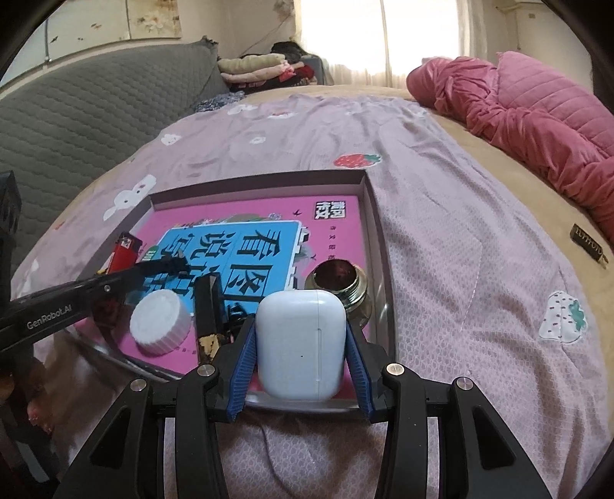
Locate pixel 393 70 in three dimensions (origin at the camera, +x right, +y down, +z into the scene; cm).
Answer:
(96.8, -206.2, 176.9)

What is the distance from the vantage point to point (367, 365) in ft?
0.267

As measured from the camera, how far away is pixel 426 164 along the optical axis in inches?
12.29

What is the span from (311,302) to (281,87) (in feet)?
6.250

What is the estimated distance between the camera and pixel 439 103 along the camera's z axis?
57.0cm

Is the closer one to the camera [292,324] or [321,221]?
[292,324]

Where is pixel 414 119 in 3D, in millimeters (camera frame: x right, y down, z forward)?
(271, -350, 454)

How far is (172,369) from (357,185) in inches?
9.70

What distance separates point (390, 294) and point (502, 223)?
205 mm

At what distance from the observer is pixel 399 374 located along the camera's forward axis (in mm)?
73

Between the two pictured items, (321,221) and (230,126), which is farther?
(230,126)

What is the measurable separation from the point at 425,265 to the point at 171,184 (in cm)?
42.5

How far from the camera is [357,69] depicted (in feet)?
6.256

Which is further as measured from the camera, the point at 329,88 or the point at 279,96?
the point at 329,88

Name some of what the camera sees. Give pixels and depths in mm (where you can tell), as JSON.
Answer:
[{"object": "black bar", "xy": [207, 311], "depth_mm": 139}, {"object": "white ribbed lid", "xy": [159, 322], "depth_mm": 141}, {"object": "white earbud case", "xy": [301, 341], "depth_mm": 102}, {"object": "metal fitting", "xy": [340, 280]}]

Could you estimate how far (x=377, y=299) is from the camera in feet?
0.487

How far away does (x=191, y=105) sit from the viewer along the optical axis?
3.435 ft

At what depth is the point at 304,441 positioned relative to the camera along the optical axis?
103 mm
